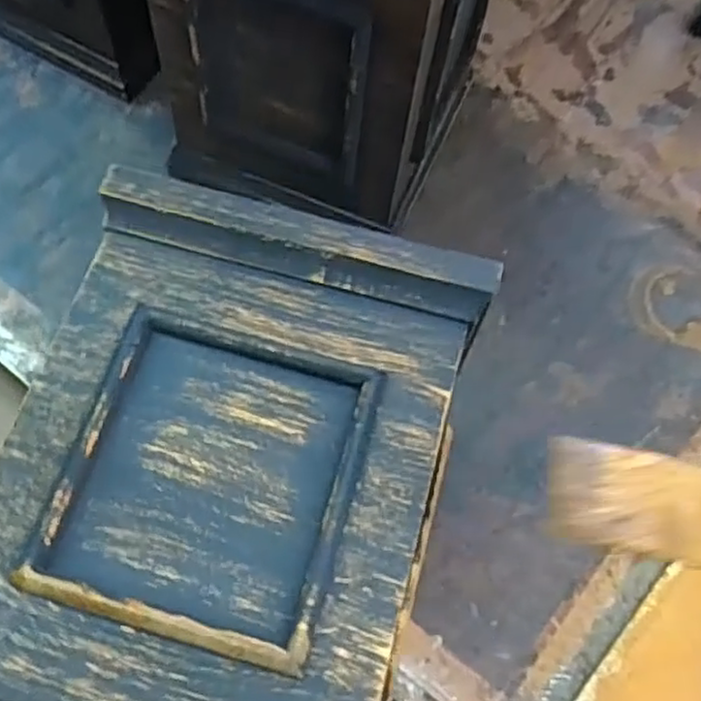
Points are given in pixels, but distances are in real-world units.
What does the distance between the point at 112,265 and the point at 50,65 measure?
0.403m

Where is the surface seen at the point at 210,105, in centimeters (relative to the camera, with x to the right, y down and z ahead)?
(-10.2, -17.5, 53.1)

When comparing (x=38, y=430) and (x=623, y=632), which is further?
(x=623, y=632)

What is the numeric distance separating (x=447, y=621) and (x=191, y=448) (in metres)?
0.261

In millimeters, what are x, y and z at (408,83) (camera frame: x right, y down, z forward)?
(35, -160, 455)

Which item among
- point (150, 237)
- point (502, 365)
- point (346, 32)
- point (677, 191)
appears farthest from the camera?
point (677, 191)

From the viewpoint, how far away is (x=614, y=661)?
466mm

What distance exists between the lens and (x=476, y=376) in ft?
1.865

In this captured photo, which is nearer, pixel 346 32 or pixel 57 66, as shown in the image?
pixel 346 32

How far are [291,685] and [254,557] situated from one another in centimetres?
5.4

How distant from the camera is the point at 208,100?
52.8 cm

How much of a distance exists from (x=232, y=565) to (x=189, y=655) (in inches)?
1.56

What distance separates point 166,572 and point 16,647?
6.5 cm

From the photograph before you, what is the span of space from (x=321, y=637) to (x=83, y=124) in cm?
52.8

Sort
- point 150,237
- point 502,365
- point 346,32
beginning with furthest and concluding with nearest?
point 502,365, point 346,32, point 150,237

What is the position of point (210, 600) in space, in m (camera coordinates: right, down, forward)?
(-0.058, 0.104, 0.281)

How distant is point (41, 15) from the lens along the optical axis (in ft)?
2.078

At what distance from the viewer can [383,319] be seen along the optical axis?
353 millimetres

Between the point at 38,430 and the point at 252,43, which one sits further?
the point at 252,43

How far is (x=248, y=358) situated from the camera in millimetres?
334

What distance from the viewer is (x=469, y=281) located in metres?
0.357

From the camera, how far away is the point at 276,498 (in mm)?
305

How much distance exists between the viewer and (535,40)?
72.0cm
